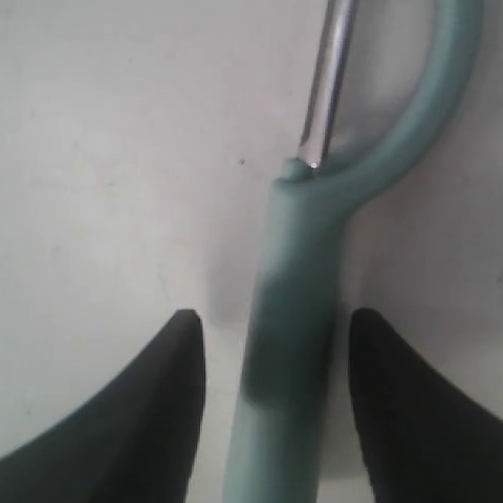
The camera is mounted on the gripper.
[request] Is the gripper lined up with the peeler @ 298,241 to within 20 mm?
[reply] No.
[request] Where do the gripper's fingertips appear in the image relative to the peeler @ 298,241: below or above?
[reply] Below.
